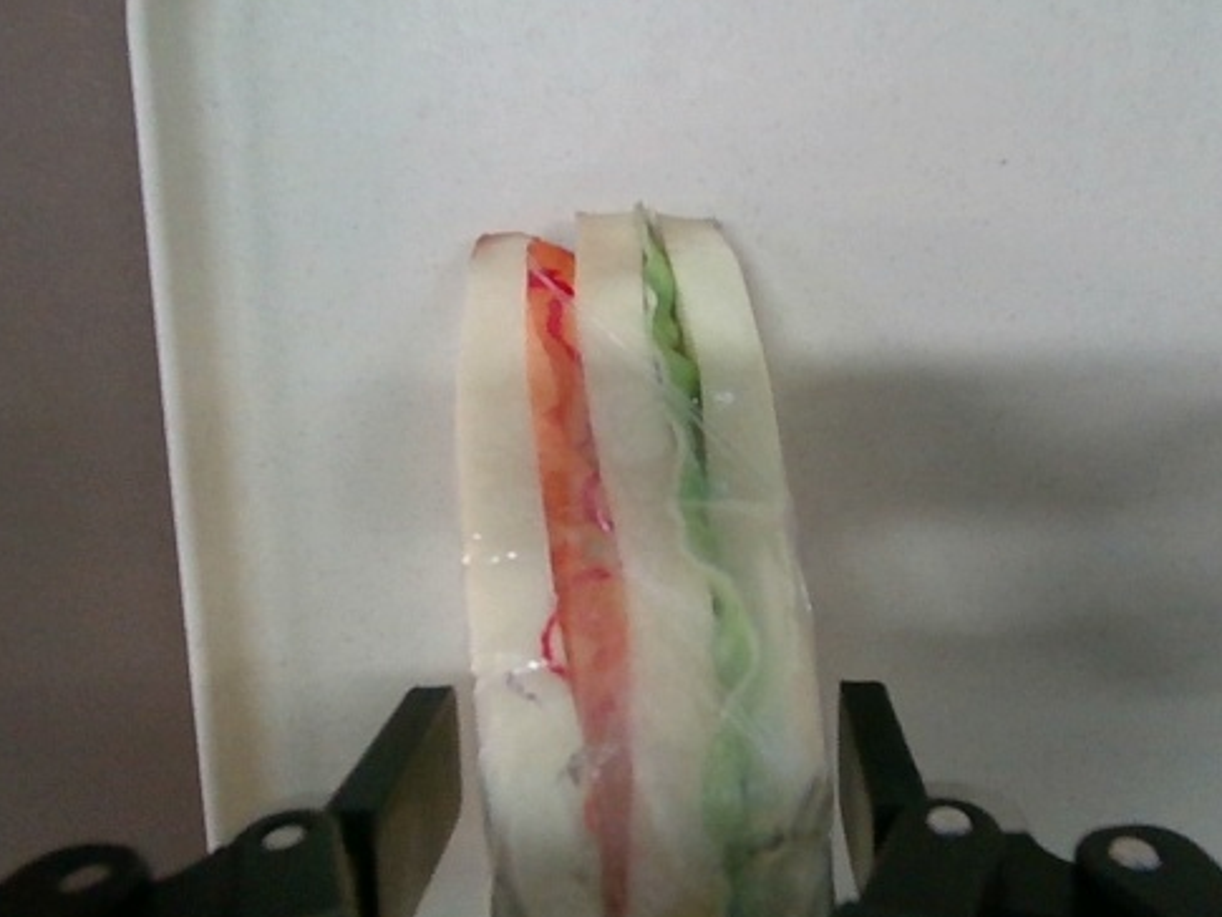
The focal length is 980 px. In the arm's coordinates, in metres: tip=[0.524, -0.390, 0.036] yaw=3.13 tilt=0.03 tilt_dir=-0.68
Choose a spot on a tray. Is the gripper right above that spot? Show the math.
Tray: pixel (1109, 74)
Where the gripper would land: (638, 677)
Gap right in the image ≈ 0.087 m
Gap up in the image ≈ 0.102 m
Image right, in the arm's axes = (cos(yaw), sin(yaw)) = (cos(3.13), sin(3.13)) = (-1.000, 0.012)
Image up, in the arm's axes = (-sin(yaw), cos(yaw)) = (-0.012, -1.000)
Move = gap right × image right + gap up × image up = 0.087 × (-1.000, 0.012) + 0.102 × (-0.012, -1.000) = (-0.088, -0.101) m
Goal = tip + move = (0.524, -0.390) + (-0.088, -0.101) = (0.436, -0.491) m
Distance to move = √((-0.088)² + (-0.101)²) = 0.134 m
Lined up (within 0.02 m)? 0.134 ≥ 0.02, so no
